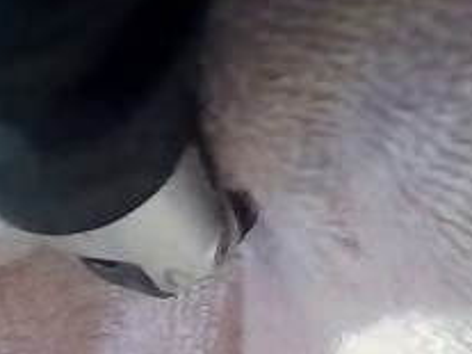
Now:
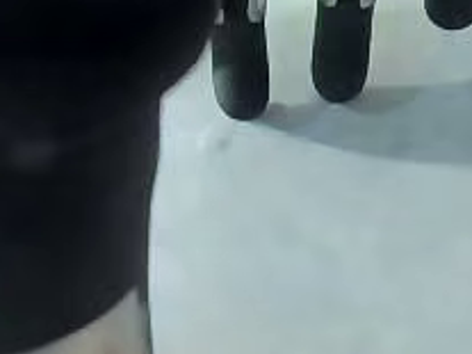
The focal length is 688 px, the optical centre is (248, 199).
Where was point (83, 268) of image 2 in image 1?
on the gripper
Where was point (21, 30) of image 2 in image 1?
on the gripper
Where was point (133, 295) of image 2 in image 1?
on the gripper
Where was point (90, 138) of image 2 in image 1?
on the gripper
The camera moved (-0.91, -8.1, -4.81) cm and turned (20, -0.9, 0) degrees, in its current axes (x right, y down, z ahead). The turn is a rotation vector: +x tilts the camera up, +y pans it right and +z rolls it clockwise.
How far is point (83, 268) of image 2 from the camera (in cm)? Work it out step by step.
Same point in image 1: it moves with the camera, so can't triangulate
Depth ≈ 6.6 cm
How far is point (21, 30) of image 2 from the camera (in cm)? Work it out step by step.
Same point in image 1: it moves with the camera, so can't triangulate
Depth ≈ 5.1 cm
